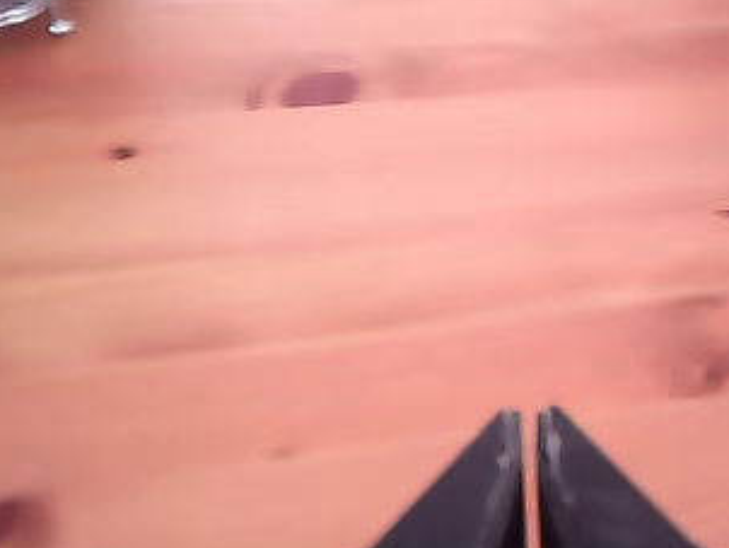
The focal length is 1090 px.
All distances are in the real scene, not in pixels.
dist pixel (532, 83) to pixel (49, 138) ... 21.2 centimetres
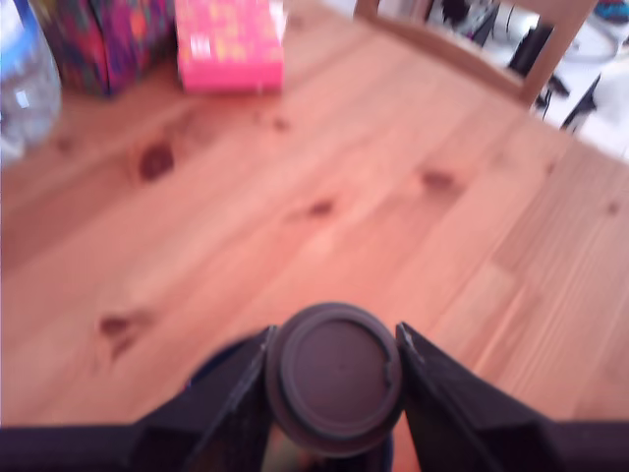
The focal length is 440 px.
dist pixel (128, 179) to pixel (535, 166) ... 34.8 centimetres
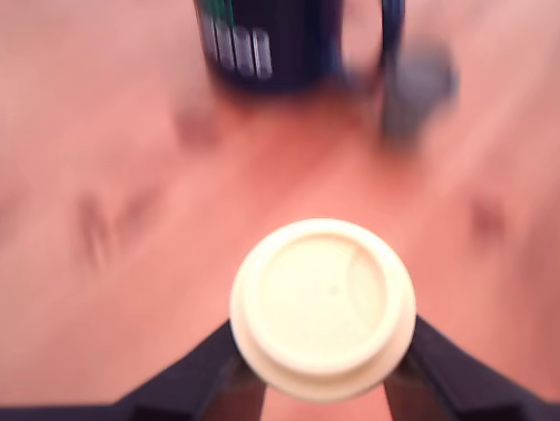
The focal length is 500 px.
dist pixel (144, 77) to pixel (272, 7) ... 10.1 centimetres
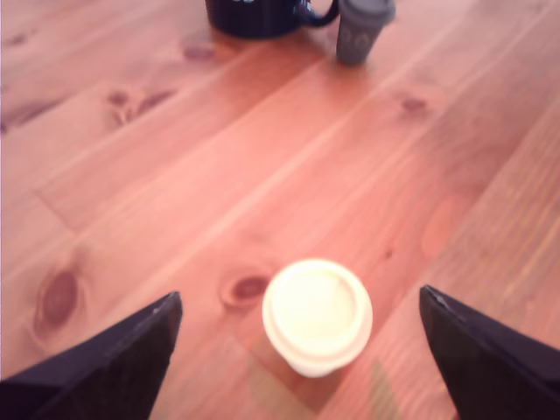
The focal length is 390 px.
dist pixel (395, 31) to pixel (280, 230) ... 19.8 centimetres
